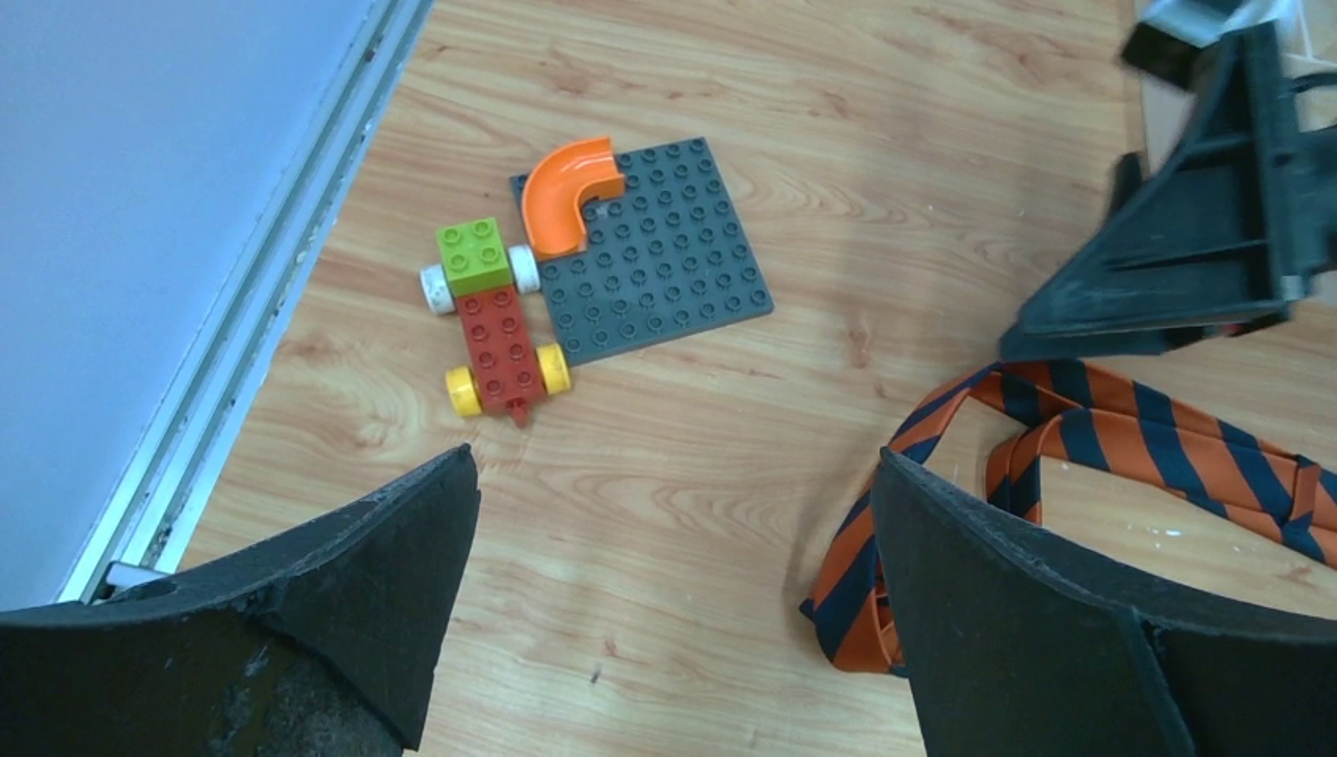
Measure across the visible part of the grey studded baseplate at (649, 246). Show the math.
True span ≈ 12.4 cm
Edges: (543, 279), (738, 220)
Span in the image = √((738 − 543)² + (279 − 220)²) = 204 px
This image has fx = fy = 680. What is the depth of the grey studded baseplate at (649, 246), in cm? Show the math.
Distance = focal length × true span ÷ span in the image = 680 × 12.4 ÷ 204 = 41.3 cm
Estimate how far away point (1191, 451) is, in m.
0.39
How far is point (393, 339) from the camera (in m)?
0.38
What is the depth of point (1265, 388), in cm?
42.9
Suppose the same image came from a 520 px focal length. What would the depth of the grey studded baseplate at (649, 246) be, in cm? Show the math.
Distance = focal length × true span ÷ span in the image = 520 × 12.4 ÷ 204 = 31.6 cm
